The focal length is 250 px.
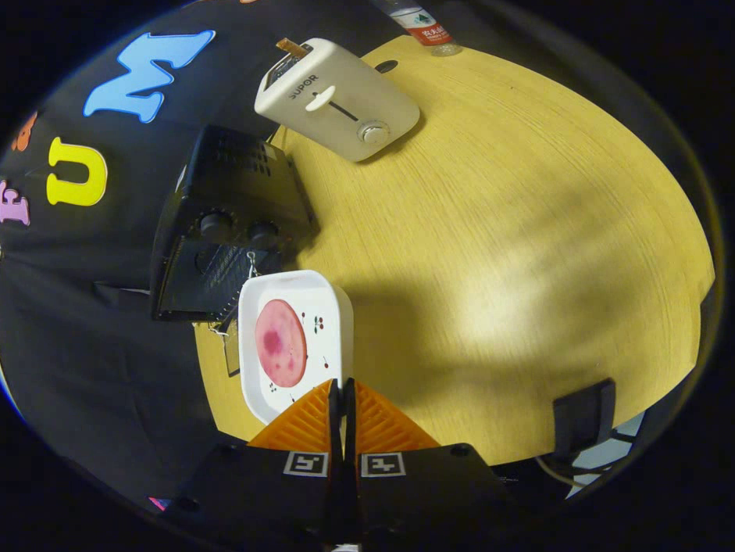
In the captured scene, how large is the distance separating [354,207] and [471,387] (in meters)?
0.278

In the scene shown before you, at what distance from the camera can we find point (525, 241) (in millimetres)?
185

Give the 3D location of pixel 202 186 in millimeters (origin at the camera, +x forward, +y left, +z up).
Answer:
(217, 180, 115)

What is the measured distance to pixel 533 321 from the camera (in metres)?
0.169

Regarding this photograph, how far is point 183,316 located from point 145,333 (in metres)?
0.619

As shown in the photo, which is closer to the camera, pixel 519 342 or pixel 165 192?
pixel 519 342

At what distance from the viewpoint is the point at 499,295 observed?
7.67 inches

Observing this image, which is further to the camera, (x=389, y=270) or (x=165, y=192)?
(x=165, y=192)

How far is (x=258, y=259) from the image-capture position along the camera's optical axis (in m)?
0.339

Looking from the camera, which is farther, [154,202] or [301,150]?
[154,202]

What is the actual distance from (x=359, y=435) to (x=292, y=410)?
0.038 metres

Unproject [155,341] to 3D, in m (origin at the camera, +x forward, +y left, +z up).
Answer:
(0.698, 0.843, -0.301)

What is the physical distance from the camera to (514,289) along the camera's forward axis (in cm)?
18.6

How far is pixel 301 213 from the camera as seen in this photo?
326 millimetres

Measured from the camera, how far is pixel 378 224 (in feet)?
0.968

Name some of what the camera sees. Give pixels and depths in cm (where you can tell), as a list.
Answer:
- white plate (332, 306)
- black toaster oven (227, 219): 25.1 cm
- white toaster (337, 98): 19.5 cm
- round pink slice (280, 342)

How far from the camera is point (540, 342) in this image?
0.161 meters

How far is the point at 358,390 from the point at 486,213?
20.3cm
